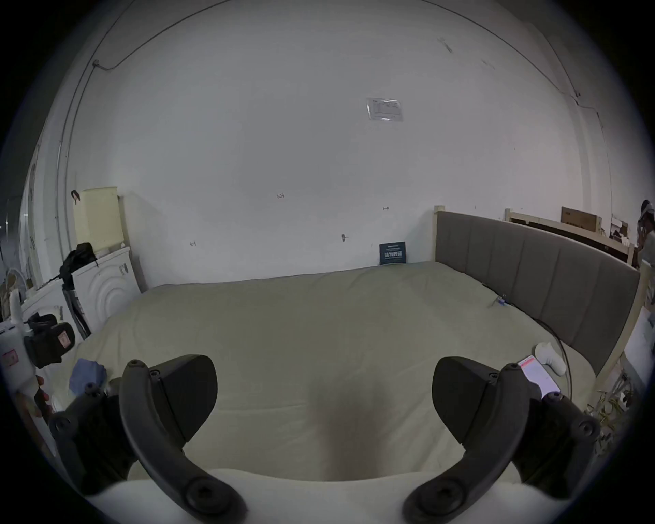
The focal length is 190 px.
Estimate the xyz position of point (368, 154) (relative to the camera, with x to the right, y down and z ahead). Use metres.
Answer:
(0.240, -0.630, 1.002)

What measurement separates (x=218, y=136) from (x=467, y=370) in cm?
136.1

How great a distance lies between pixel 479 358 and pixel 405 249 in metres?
0.888

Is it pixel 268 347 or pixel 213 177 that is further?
pixel 213 177

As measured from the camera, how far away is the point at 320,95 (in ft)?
2.849

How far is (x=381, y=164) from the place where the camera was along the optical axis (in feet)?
3.361

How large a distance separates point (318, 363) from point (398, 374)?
0.677 feet

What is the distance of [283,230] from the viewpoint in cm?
109.9

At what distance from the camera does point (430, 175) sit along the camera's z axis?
1.052 m

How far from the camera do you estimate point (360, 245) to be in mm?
1160

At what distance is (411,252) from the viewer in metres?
1.194

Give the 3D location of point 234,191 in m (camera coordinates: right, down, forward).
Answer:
(-0.545, -0.416, 1.007)

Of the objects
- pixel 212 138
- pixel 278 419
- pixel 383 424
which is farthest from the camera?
pixel 212 138

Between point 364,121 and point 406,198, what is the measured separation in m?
0.530

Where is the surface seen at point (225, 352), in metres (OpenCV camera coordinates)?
(-0.311, 0.276, 0.498)

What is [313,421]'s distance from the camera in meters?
0.303

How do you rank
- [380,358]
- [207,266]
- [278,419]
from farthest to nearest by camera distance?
[207,266]
[380,358]
[278,419]

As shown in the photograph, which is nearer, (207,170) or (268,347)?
(268,347)

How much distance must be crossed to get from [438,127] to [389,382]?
1.443 metres

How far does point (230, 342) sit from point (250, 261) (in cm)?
66.5

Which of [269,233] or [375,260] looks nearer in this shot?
[269,233]

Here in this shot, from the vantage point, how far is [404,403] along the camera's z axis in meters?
0.317

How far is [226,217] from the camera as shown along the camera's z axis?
1.048 m
